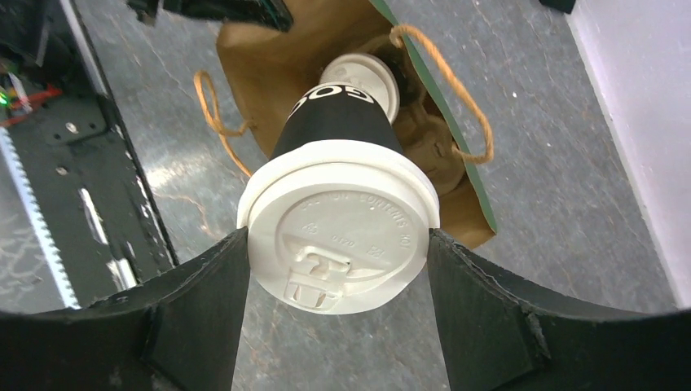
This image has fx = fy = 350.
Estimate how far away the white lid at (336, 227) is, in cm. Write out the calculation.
Real size ≈ 8.2 cm
Edge pixels: (238, 227), (437, 227)
Size in the image = 437 - 238 = 199 px
Distance = focal length · real size / size in the image = 350 · 8.2 / 199 = 14.4 cm
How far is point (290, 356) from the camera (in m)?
0.465
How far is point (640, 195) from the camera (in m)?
0.595
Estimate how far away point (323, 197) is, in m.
0.133
